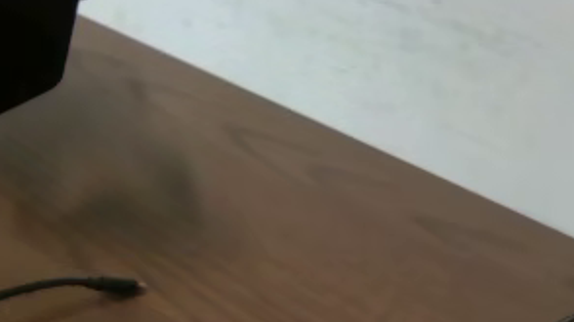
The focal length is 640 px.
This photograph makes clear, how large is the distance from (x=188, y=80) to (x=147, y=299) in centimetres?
35.3

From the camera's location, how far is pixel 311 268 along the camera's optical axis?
43.2cm

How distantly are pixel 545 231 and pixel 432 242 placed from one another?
141 mm

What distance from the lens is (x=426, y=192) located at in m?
0.581

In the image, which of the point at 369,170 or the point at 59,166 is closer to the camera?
the point at 59,166

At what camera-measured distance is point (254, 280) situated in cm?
40.7

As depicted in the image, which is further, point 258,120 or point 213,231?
point 258,120

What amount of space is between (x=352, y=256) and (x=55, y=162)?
226mm

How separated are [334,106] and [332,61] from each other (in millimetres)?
45

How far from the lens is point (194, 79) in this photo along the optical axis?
0.692 m

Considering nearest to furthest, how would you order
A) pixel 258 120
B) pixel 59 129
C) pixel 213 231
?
pixel 213 231
pixel 59 129
pixel 258 120

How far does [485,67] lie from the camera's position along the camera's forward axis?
56.6cm

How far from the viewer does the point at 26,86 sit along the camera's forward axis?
0.333 metres

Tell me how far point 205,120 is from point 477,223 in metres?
0.267

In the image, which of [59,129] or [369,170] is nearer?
[59,129]

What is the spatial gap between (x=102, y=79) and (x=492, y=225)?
0.392m

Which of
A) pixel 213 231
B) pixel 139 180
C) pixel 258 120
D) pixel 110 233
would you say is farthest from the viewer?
pixel 258 120

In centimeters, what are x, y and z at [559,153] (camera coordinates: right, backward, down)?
(24.5, -55.2, -0.8)

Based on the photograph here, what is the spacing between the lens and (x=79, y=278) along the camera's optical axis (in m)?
0.365

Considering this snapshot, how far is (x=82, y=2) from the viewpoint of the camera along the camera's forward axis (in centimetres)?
78.4

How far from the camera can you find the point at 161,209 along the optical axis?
1.493 feet

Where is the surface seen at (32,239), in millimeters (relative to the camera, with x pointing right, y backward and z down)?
(-153, -395, 48)

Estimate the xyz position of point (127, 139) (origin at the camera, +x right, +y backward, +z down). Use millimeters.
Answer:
(-128, -536, -16)
